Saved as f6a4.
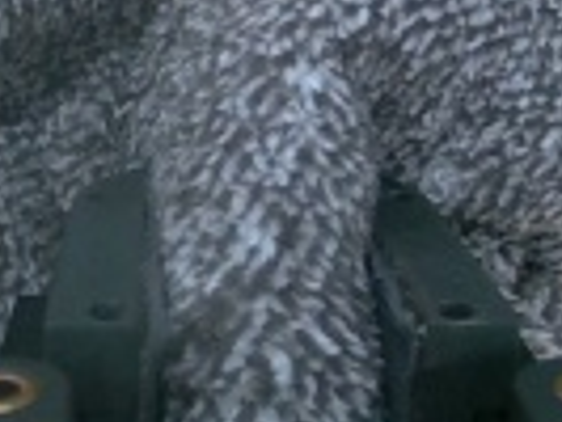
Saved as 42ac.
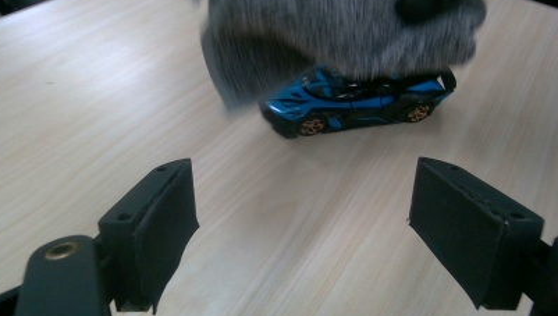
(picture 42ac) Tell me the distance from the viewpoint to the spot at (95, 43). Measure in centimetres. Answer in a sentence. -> The estimated depth of the spot at (95, 43) from the camera is 28.7 cm.
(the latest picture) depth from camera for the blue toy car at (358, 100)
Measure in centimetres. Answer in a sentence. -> The distance between the lens and the blue toy car at (358, 100) is 22.8 cm.
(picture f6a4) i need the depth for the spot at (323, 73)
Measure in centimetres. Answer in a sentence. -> The distance between the lens and the spot at (323, 73) is 7.7 cm.
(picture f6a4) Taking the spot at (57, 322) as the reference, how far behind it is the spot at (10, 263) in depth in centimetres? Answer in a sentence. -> From the viewpoint, the spot at (10, 263) is farther than the spot at (57, 322) by approximately 2.7 cm.
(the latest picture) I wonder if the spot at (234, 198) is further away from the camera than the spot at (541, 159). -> No
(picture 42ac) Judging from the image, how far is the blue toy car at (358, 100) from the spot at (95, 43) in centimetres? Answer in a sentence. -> The actual distance between the blue toy car at (358, 100) and the spot at (95, 43) is close to 25.3 cm.
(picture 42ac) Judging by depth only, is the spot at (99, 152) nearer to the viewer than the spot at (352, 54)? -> No
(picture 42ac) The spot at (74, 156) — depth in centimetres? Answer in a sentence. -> From the lens, the spot at (74, 156) is about 21.2 cm away.
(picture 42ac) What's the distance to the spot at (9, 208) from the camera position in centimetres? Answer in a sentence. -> The distance between the camera and the spot at (9, 208) comes out to 18.7 cm.
